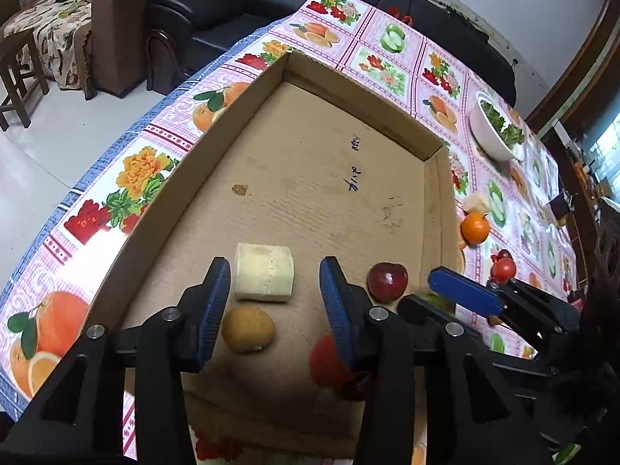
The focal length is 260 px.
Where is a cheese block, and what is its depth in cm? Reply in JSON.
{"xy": [264, 269], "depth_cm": 13.5}
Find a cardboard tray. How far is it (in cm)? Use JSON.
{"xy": [269, 175], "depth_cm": 20.3}
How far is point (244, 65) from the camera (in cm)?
27.7
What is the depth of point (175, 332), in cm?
7.0
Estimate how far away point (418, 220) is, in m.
0.23
